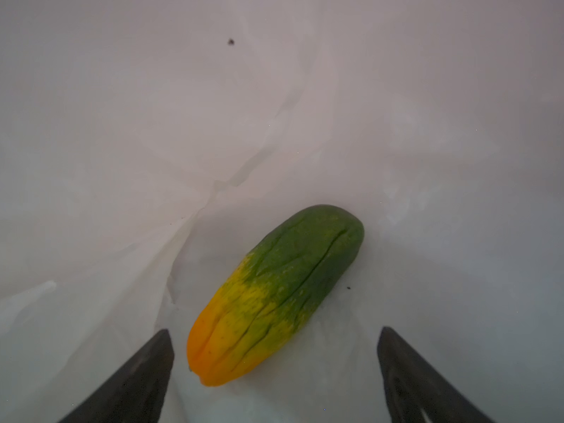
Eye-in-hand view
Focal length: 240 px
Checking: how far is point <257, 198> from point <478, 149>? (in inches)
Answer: 6.5 inches
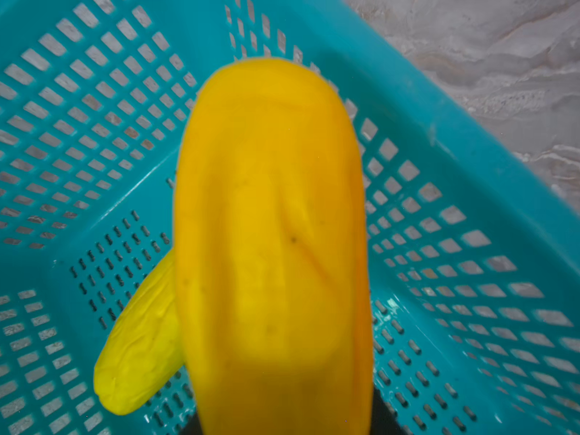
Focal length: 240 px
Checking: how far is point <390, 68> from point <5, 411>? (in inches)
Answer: 9.4 inches
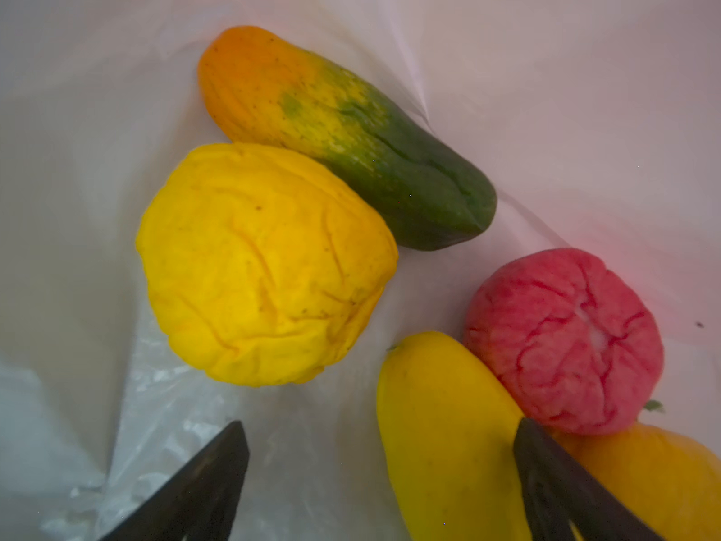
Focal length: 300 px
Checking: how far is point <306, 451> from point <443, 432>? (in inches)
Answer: 2.3 inches
